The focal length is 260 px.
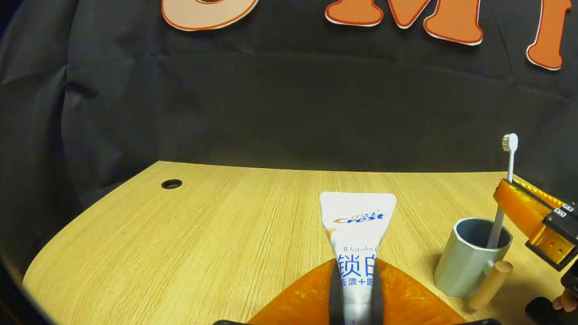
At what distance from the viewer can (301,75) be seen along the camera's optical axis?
0.557 metres

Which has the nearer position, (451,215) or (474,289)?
(474,289)

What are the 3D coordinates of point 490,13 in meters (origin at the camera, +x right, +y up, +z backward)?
(0.469, 0.432, -0.378)

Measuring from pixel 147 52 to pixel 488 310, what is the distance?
0.957 meters

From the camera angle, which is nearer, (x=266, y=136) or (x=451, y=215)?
(x=451, y=215)

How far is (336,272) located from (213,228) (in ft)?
1.393

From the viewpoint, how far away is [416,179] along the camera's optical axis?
64.9 cm

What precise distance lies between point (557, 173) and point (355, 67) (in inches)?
34.90

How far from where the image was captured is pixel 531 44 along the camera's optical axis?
0.378 m

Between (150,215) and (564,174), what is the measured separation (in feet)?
4.447

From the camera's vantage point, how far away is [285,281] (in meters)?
0.352

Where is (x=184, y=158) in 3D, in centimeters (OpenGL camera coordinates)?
(-31.7, 1.2, -72.4)

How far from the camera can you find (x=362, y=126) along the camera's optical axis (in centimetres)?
60.8

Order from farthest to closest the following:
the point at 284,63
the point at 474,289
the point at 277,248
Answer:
the point at 284,63, the point at 277,248, the point at 474,289

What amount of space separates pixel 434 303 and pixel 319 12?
58.6 centimetres

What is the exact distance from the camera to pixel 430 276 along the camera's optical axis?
1.060 feet

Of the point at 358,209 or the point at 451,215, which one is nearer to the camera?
the point at 358,209

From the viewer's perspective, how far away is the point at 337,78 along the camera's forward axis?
1.806 feet

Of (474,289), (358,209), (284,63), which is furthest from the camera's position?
(284,63)

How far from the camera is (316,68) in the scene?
1.783 feet

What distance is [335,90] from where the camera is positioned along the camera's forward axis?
0.567 m

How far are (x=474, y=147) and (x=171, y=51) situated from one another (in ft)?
2.925

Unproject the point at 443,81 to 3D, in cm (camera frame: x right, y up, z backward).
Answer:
(36.7, 22.7, -50.8)
